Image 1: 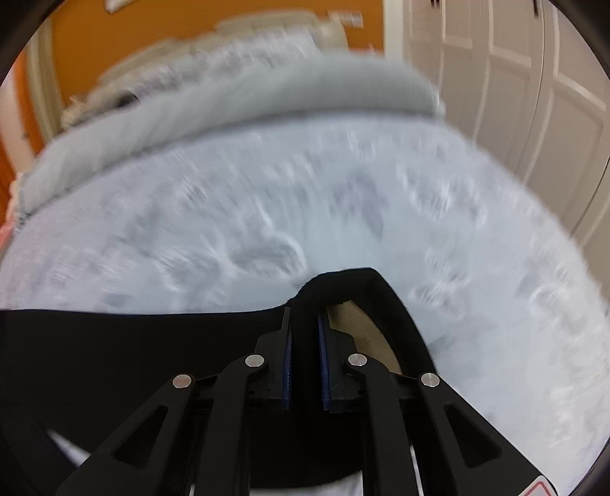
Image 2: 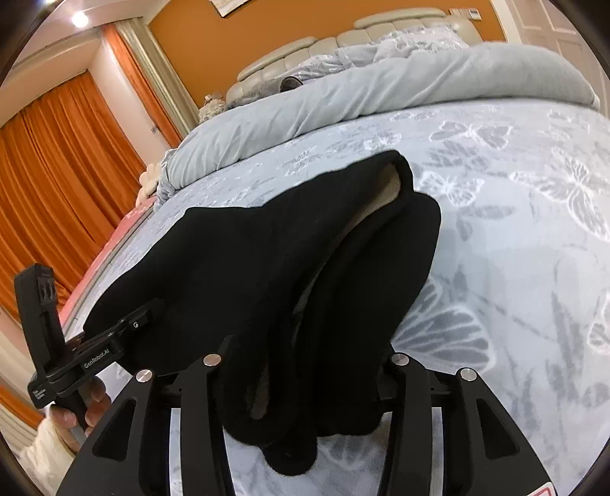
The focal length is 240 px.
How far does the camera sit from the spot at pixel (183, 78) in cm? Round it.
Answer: 157 cm
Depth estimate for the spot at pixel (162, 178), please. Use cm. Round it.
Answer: 91 cm
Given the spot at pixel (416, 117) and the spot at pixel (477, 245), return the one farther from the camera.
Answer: The spot at pixel (416, 117)
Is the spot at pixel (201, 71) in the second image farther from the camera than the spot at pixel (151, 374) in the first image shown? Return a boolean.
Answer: True
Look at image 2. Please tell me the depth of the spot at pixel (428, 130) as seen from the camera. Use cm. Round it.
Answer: 31 cm
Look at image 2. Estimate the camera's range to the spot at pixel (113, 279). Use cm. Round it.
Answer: 52 cm
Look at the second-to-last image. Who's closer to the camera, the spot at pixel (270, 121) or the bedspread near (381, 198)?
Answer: The bedspread near (381, 198)
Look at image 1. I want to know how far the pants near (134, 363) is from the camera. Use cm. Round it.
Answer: 14 cm
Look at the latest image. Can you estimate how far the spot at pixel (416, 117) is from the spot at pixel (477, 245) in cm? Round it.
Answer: 38 cm
